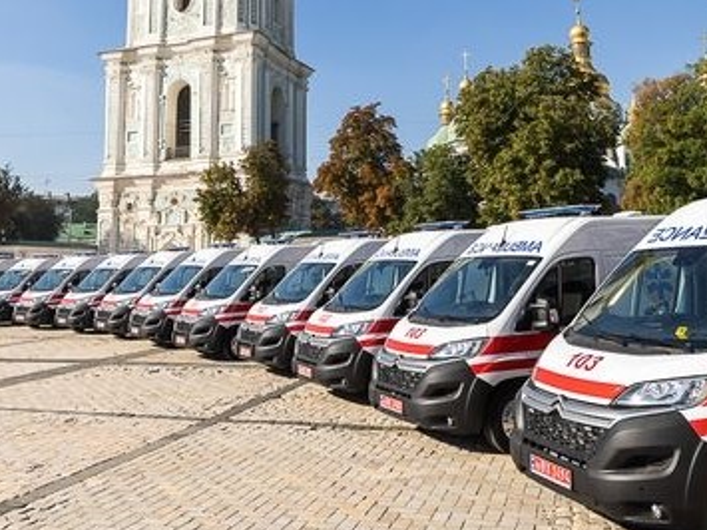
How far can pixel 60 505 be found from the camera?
6920 millimetres

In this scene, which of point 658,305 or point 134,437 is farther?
point 134,437

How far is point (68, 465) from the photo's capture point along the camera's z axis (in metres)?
8.26

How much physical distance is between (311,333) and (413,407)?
3636 mm

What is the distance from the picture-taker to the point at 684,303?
6.00m

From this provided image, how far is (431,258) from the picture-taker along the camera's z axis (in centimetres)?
1169

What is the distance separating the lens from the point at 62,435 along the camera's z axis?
9668 mm

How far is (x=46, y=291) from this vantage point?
86.0 feet

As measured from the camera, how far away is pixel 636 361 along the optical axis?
221 inches

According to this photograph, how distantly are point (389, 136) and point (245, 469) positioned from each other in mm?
34055

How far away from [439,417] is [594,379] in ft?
8.96

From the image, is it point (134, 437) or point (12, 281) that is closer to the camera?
point (134, 437)

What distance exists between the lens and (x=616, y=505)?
17.4ft

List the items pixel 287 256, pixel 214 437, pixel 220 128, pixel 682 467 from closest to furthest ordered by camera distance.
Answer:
pixel 682 467 → pixel 214 437 → pixel 287 256 → pixel 220 128

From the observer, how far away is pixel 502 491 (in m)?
7.21

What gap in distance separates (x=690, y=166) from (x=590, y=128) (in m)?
3.41

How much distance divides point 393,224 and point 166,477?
1324 inches

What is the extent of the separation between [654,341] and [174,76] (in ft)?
180

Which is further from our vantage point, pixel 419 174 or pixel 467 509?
pixel 419 174

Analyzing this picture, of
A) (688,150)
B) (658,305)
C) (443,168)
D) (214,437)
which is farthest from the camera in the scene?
(443,168)

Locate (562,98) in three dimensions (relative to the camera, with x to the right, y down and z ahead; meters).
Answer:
(7.32, -5.89, 28.49)

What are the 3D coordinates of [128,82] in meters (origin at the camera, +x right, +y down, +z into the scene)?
(-16.23, -13.20, 57.79)

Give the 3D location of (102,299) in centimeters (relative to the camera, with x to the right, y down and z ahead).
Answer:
(-683, 89, 2239)
